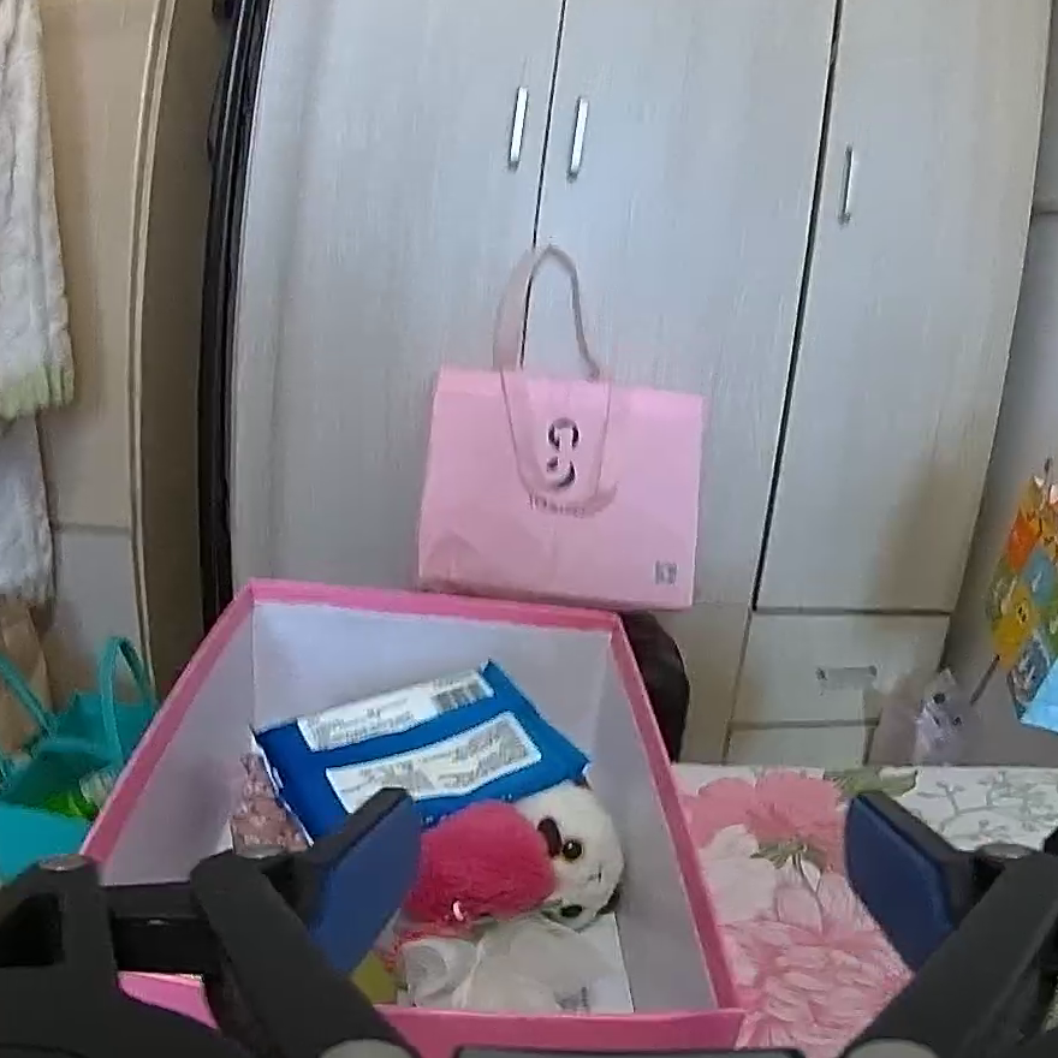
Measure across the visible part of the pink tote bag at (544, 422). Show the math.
Real size ~ 31.3 cm
Edge pixels: (431, 410), (701, 439)
Apparent size = sqrt((701 - 431)**2 + (439 - 410)**2) = 272 px
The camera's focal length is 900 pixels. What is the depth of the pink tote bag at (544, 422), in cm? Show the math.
Distance = focal length * real size / apparent size = 900 * 31.3 / 272 = 103.6 cm
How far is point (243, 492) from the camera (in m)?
1.041
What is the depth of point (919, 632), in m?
1.339
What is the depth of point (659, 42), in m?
0.942
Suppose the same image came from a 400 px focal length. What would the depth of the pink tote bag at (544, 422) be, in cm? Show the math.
Distance = focal length * real size / apparent size = 400 * 31.3 / 272 = 46.0 cm
